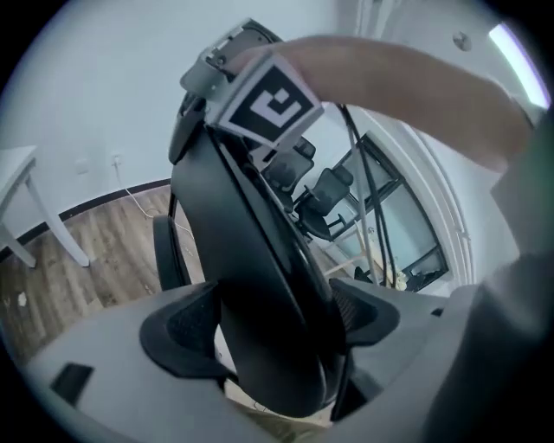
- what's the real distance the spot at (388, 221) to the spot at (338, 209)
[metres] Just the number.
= 0.96
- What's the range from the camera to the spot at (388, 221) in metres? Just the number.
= 1.93
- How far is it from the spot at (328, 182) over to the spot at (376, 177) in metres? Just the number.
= 1.05
